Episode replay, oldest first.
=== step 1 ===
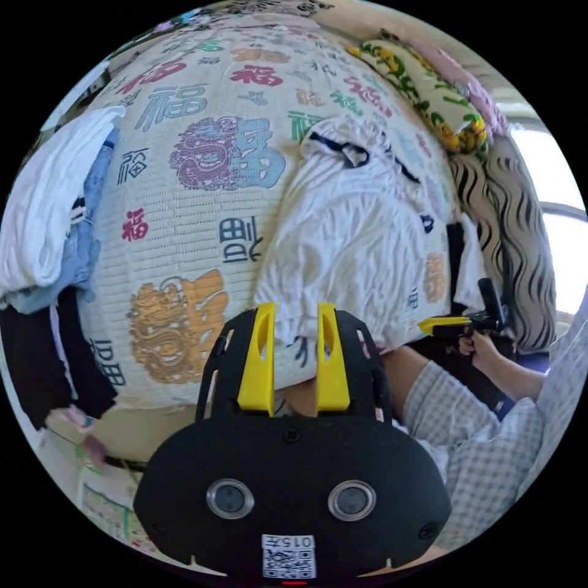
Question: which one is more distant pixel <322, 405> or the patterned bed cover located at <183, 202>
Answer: the patterned bed cover located at <183, 202>

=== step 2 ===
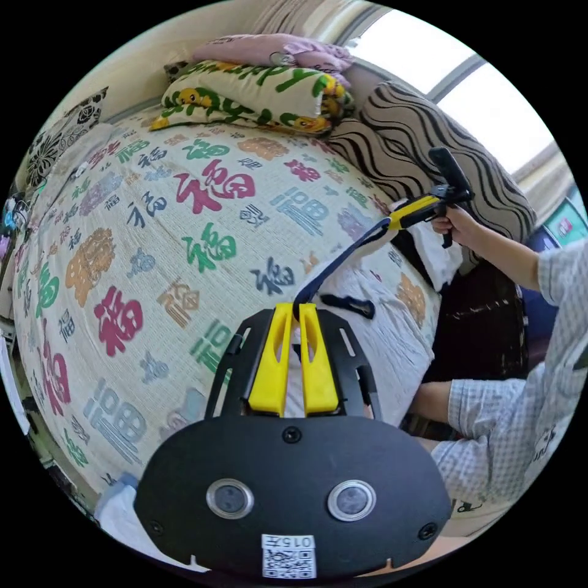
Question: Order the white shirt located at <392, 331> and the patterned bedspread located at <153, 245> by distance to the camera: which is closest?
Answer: the patterned bedspread

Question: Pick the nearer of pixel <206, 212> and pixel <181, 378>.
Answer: pixel <181, 378>

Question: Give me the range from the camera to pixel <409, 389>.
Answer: 0.361 meters

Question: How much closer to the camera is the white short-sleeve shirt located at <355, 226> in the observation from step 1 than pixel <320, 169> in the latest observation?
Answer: 0.238 meters

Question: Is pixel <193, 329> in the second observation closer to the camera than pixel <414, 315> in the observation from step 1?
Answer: yes

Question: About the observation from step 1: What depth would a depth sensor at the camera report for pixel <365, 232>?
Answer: 0.286 meters

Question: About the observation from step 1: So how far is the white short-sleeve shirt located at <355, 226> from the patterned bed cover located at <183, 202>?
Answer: 0.271 meters

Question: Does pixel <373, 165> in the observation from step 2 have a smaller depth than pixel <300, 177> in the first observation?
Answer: no

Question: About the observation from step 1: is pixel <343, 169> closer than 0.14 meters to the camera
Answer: no

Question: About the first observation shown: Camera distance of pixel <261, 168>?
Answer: 0.209 meters

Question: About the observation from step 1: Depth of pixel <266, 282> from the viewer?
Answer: 0.238 meters

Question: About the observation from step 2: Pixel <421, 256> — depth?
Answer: 0.496 meters

